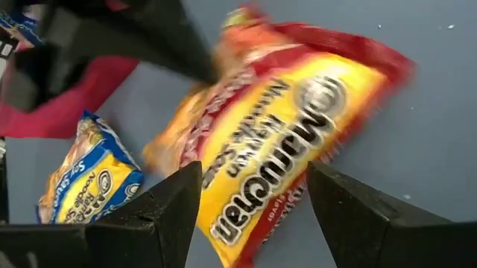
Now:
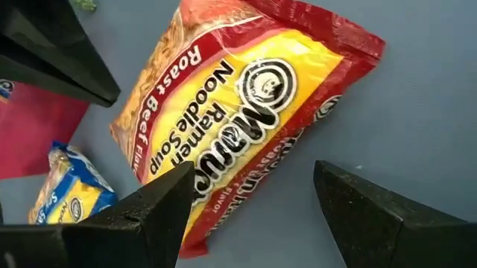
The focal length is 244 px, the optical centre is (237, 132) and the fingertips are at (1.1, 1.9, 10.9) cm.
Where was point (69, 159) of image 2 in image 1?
[101, 132]
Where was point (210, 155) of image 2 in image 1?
[270, 163]
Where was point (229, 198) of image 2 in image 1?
[281, 206]
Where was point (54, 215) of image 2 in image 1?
[79, 183]
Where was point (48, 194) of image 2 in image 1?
[75, 162]
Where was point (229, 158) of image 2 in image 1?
[288, 165]
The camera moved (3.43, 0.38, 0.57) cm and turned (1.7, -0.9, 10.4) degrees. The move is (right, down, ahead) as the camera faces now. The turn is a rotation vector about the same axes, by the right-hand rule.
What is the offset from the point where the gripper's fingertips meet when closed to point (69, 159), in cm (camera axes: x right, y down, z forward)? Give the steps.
Same point in image 1: (101, 132)
Lens distortion: small
Corrected for the turn = (101, 132) rotated by (-1.7, 0.9, -10.4) degrees = (109, 163)
Parallax in x = 109 - 69 = 40 px
Pixels from centre = 109 - 237 = -128 px
Depth = (focal length * move right - pixels from centre * move ahead) / parallax = (244 * 3.43 - (-128) * 0.57) / 40 = (836.92 - (-72.96)) / 40 = 909.88 / 40 = 22.7 cm
Right of the camera = (x - centre x) * depth / focal length = (69 - 237) * 22.7 / 244 = -15.6 cm
Down from the camera = (y - centre y) * depth / focal length = (159 - 132) * 22.7 / 244 = 2.5 cm
Offset = (right, down, depth) - fingertips = (-15.6, 2.5, 22.7) - (1.1, 1.9, 10.9) = (-16.7, 0.6, 11.8) cm
Between the fingers? no
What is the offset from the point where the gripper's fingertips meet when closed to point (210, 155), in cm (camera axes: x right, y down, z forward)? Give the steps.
Same point in image 1: (270, 163)
Lens distortion: small
Corrected for the turn = (270, 163) rotated by (-1.7, 0.9, -10.4) degrees = (280, 164)
Parallax in x = 280 - 210 = 70 px
Pixels from centre = 280 - 237 = 43 px
Depth = (focal length * move right - pixels from centre * move ahead) / parallax = (244 * 3.43 - 43 * 0.57) / 70 = (836.92 - 24.51) / 70 = 812.41 / 70 = 11.6 cm
Right of the camera = (x - centre x) * depth / focal length = (210 - 237) * 11.6 / 244 = -1.3 cm
Down from the camera = (y - centre y) * depth / focal length = (155 - 132) * 11.6 / 244 = 1.1 cm
Offset = (right, down, depth) - fingertips = (-1.3, 1.1, 11.6) - (1.1, 1.9, 10.9) = (-2.4, -0.8, 0.7) cm
Between the fingers? maybe
